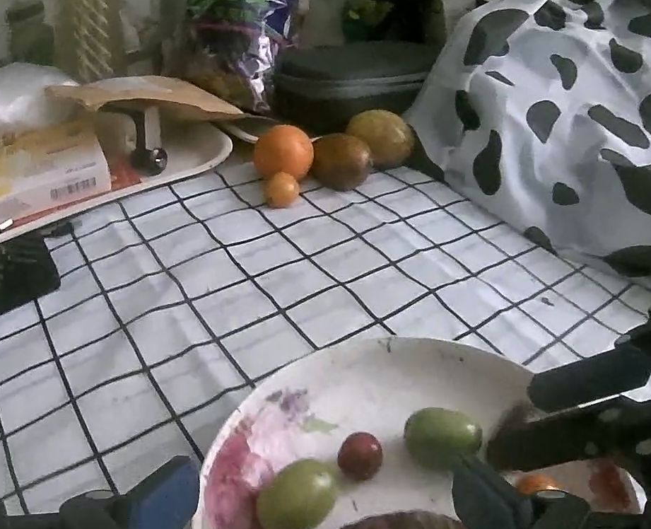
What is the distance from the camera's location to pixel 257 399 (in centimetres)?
23.6

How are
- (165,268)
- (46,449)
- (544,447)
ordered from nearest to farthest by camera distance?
(544,447)
(46,449)
(165,268)

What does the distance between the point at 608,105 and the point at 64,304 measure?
548 millimetres

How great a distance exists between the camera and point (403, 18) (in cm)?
65.3

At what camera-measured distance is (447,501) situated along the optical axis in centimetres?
22.6

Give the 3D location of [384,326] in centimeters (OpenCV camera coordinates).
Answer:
(3.7, 3.8, 32.7)

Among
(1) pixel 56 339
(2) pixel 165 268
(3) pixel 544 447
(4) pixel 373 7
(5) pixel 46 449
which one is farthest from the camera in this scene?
(4) pixel 373 7

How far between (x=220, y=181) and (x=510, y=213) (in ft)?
0.831

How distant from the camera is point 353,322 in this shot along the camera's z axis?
0.328m

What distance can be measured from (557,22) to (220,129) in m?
0.395

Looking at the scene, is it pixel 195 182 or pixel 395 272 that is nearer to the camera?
pixel 395 272

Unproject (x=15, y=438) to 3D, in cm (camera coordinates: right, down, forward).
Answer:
(-16.8, 8.7, 23.7)

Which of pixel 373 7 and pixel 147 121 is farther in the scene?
pixel 373 7

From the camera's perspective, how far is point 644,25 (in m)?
0.543

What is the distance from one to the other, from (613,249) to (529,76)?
210 mm

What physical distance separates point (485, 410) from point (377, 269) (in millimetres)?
141

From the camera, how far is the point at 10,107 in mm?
427

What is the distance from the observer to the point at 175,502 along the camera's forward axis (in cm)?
11.6

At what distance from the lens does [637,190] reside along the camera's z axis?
0.389m

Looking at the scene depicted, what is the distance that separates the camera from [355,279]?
361 mm

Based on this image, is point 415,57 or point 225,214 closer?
point 225,214

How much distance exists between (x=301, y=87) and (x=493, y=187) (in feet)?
0.688

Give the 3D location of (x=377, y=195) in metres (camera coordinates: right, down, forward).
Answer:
(0.045, -0.061, 0.458)
